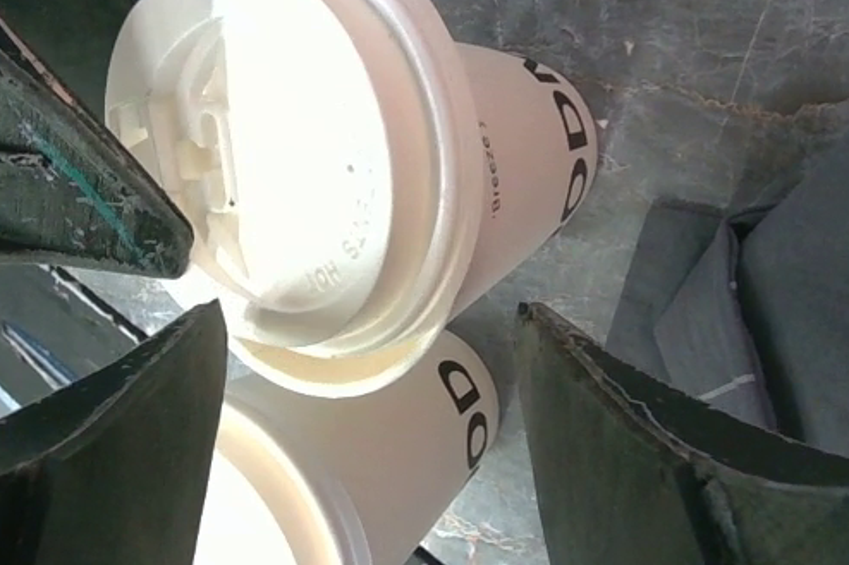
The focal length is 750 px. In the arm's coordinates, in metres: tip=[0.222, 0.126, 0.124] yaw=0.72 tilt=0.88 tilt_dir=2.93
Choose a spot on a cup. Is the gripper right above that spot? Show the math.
Cup: at (341, 471)
Spot straight below the gripper: (368, 317)
Error right in the picture ~ -0.024 m
Error up in the picture ~ -0.052 m
Picture right, in the arm's axes = (cos(yaw), sin(yaw)) = (cos(0.72), sin(0.72)) = (0.752, 0.659)
Picture up, in the arm's axes = (-sin(yaw), cos(yaw)) = (-0.659, 0.752)
Move = error right * picture right + error up * picture up = -0.024 * (0.752, 0.659) + (-0.052) * (-0.659, 0.752) = (0.016, -0.055) m
Target = tip + move = (0.222, 0.126) + (0.016, -0.055) = (0.238, 0.071) m
Length of the move = sqrt(0.016**2 + (-0.055)**2) = 0.057 m
Lined up (within 0.02 m)? 0.057 >= 0.02, so no
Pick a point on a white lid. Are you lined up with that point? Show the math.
White lid: at (241, 90)
Spot straight below the gripper: (368, 317)
Error right in the picture ~ -0.026 m
Error up in the picture ~ 0.045 m
Picture right, in the arm's axes = (cos(yaw), sin(yaw)) = (cos(0.72), sin(0.72)) = (0.752, 0.659)
Picture up, in the arm's axes = (-sin(yaw), cos(yaw)) = (-0.659, 0.752)
Move = error right * picture right + error up * picture up = -0.026 * (0.752, 0.659) + 0.045 * (-0.659, 0.752) = (-0.049, 0.017) m
Target = tip + move = (0.222, 0.126) + (-0.049, 0.017) = (0.173, 0.143) m
Length of the move = sqrt((-0.049)**2 + 0.017**2) = 0.052 m
Lined up (within 0.02 m)? 0.052 >= 0.02, so no
